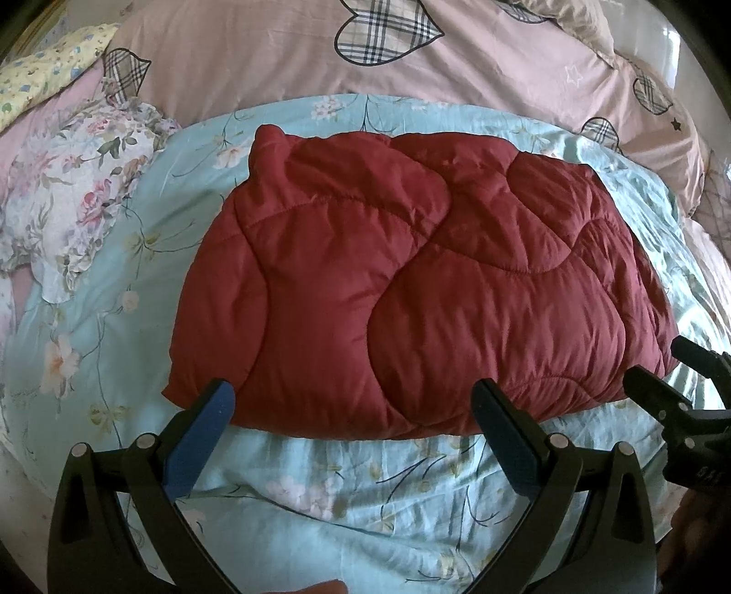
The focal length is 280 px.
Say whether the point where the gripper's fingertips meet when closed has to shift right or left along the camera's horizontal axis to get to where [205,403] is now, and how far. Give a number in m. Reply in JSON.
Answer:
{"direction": "left", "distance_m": 0.051}

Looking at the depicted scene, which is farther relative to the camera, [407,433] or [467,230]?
[467,230]

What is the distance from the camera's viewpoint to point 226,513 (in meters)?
0.160

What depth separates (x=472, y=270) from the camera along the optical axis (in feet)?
0.562

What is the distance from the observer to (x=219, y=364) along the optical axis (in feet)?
0.511

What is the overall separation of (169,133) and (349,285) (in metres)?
0.584

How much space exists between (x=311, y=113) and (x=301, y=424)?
479 millimetres

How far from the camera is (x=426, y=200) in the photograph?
20.8cm

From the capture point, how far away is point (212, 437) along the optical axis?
0.277 ft

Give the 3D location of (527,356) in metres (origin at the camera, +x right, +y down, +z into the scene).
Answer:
(0.102, 0.033, 0.140)

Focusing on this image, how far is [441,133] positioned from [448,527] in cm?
37.8

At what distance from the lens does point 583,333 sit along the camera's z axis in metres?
0.140

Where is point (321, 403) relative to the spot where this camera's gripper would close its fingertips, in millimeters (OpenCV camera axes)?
(-17, 22, 17)

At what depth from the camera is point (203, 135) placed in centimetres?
42.0

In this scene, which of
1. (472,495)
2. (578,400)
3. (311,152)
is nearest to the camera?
(578,400)

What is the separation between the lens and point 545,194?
0.682 feet

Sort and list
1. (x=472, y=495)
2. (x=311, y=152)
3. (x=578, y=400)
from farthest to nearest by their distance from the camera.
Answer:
(x=311, y=152) > (x=472, y=495) > (x=578, y=400)

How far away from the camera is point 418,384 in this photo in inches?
5.68

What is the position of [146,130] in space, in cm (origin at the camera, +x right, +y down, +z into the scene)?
(-43.3, -35.6, 39.4)

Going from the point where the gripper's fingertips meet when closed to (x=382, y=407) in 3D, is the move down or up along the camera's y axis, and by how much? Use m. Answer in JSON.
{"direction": "down", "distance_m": 0.025}

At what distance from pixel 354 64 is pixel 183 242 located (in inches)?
16.29

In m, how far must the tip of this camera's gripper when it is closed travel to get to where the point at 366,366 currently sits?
0.021

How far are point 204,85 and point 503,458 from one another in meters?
0.658

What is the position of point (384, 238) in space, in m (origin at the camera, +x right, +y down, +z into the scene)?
(0.022, -0.042, 0.190)

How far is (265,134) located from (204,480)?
338mm

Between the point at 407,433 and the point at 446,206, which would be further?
the point at 446,206

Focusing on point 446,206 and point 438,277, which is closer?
point 438,277
